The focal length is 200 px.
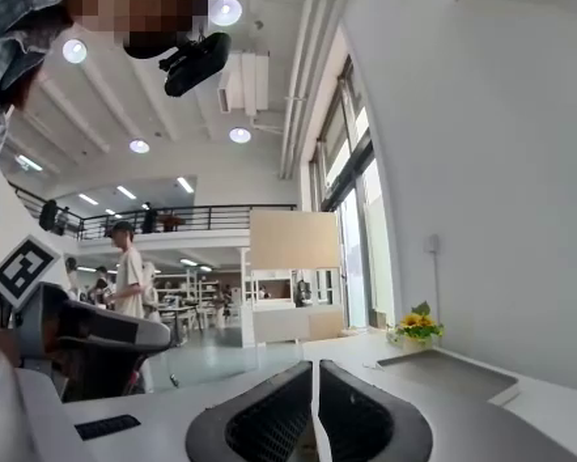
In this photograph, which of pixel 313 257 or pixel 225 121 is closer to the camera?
pixel 313 257

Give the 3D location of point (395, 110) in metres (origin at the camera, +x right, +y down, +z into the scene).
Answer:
(0.686, -0.841, 1.144)

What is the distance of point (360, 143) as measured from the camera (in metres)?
2.18

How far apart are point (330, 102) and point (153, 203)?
5.31 metres

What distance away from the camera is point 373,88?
1.42 m

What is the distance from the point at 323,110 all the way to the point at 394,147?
3.05m

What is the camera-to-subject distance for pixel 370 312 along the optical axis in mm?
1939

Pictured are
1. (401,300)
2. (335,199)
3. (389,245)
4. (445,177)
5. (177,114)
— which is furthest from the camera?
(177,114)

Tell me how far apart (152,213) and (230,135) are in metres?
3.12

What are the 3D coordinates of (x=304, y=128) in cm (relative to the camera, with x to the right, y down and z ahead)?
(29.7, -222.7, 415.8)

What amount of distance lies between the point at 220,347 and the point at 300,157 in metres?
4.59

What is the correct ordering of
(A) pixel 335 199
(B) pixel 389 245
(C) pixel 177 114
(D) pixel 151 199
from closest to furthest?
(B) pixel 389 245 → (A) pixel 335 199 → (C) pixel 177 114 → (D) pixel 151 199

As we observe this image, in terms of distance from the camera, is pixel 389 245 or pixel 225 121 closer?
pixel 389 245

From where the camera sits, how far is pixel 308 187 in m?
4.93

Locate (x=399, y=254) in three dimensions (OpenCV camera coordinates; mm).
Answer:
(697, 133, 1117)

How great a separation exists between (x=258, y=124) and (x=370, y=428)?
5.58m

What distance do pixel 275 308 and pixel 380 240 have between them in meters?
1.32

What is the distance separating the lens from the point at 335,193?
313.8 cm

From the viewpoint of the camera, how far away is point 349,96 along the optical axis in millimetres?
2824

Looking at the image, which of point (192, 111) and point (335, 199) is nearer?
point (335, 199)

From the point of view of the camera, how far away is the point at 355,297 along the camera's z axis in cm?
244.8

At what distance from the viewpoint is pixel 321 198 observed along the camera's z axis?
14.030ft

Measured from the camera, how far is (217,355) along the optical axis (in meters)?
2.75
